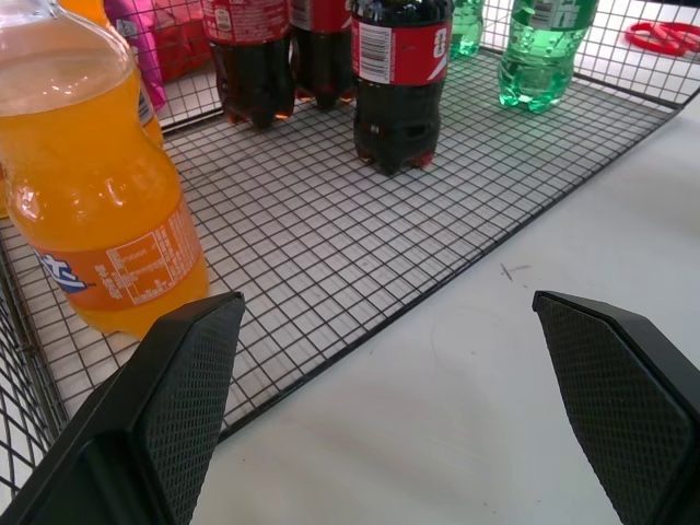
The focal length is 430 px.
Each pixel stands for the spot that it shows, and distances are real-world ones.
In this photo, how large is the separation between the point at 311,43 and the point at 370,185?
12.8cm

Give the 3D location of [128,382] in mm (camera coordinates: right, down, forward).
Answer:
(-34, 18, 65)

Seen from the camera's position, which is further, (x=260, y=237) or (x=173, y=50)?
(x=173, y=50)

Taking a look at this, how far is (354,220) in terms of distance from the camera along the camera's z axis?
0.273 m

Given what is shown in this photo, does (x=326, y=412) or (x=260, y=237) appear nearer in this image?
(x=326, y=412)

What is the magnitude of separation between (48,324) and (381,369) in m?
0.170

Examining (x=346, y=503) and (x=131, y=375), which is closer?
(x=131, y=375)

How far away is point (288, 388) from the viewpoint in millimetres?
189

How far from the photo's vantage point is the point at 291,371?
19.5 cm

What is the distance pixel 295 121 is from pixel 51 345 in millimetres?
245

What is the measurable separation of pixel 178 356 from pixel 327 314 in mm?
151

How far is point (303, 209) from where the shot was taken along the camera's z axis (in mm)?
281

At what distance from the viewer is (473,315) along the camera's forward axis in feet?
0.717

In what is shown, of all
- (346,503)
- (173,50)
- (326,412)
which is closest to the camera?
(346,503)

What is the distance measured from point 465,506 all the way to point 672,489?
11.2 cm

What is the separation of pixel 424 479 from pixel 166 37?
16.53 inches

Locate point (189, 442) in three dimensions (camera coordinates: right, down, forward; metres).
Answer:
(-0.027, 0.030, 0.072)

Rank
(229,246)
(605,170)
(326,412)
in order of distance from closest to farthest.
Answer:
(326,412)
(229,246)
(605,170)

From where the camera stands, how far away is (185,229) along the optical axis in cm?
19.0

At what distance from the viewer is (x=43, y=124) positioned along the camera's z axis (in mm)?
132

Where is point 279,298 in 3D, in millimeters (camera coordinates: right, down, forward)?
(-37, 18, 228)

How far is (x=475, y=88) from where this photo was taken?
1.344 ft

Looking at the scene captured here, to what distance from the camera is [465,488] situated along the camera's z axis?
0.527 feet
